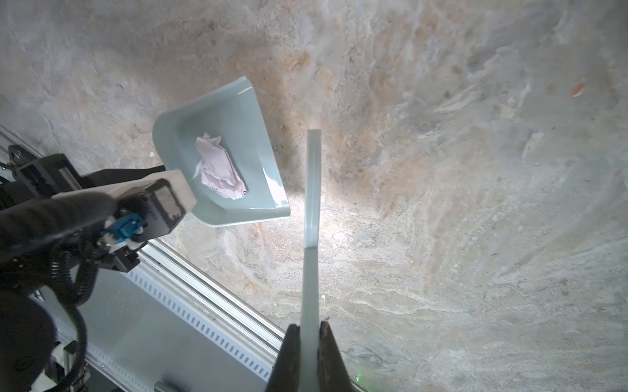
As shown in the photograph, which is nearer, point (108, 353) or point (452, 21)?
point (452, 21)

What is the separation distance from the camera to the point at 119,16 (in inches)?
9.94

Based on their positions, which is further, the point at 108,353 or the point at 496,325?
the point at 108,353

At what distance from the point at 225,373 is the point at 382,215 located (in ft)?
1.42

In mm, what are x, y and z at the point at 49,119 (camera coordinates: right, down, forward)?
(-392, -136, 342)

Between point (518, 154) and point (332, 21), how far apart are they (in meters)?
0.20

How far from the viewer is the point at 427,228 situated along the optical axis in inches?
9.27

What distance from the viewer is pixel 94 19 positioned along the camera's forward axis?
0.26 metres

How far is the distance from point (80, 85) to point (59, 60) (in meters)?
0.04

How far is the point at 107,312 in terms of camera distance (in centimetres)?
49.4

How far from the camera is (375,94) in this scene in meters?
0.21

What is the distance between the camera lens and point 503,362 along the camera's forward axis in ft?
0.86

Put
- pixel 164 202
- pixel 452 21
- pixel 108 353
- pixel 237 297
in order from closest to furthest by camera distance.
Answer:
pixel 164 202 → pixel 452 21 → pixel 237 297 → pixel 108 353

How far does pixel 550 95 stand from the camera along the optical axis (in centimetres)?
17.3

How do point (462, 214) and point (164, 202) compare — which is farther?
point (462, 214)

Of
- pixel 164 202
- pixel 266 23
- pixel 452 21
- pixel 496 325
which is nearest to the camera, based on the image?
pixel 164 202

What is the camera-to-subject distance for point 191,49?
242 millimetres

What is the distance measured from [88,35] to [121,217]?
28.1 centimetres

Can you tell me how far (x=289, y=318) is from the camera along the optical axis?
34.3 cm

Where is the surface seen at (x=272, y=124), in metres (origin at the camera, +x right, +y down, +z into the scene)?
(-0.034, -0.091, 0.245)

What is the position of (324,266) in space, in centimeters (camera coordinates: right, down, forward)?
(2.8, 6.8, 29.1)

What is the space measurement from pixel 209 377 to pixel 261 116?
19.84 inches

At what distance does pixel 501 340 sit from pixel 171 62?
0.49 m
